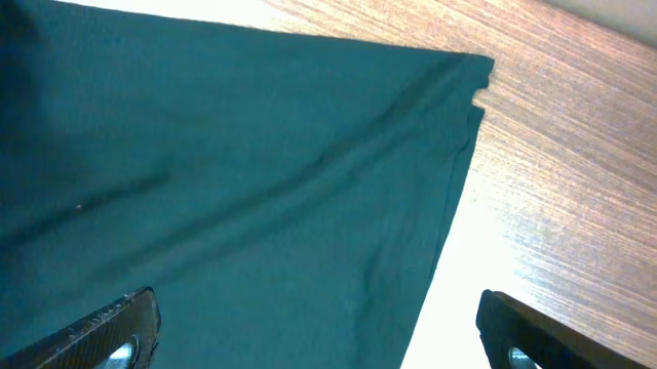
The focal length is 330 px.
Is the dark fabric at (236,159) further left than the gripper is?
Yes.
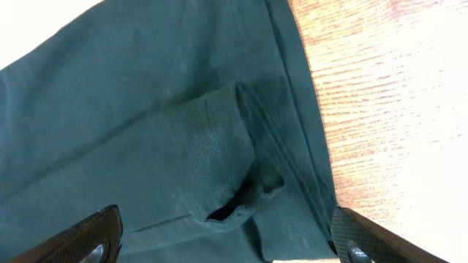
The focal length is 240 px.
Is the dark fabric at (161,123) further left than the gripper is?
Yes.
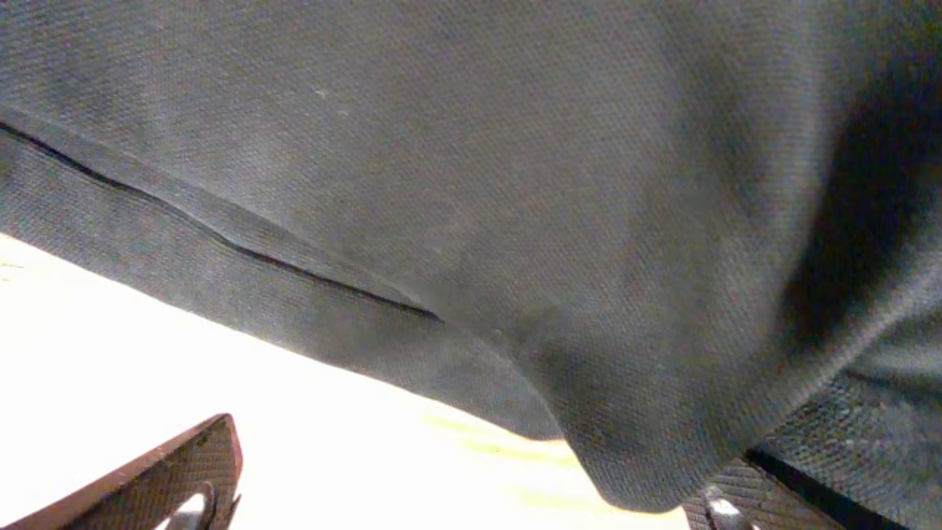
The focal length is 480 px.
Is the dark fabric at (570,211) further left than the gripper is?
No.
